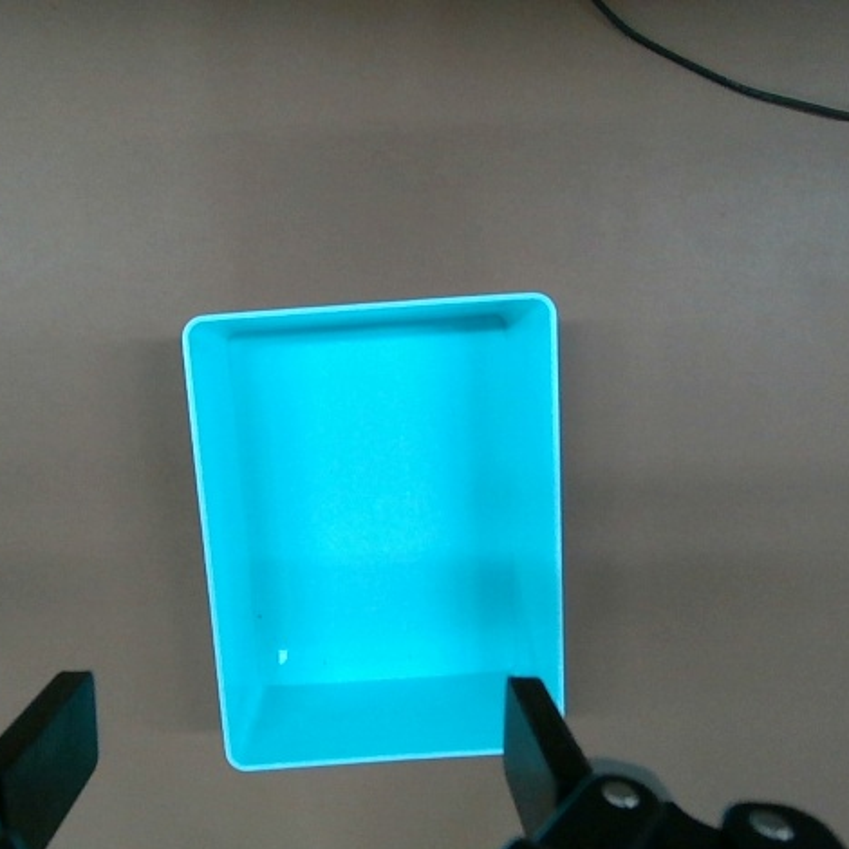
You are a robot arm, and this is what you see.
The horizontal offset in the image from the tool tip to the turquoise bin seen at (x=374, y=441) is 1.3 in right.
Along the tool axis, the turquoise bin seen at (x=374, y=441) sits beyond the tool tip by 15.7 in.
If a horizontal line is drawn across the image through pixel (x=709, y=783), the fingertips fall above it.
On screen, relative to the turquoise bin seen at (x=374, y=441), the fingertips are lower.
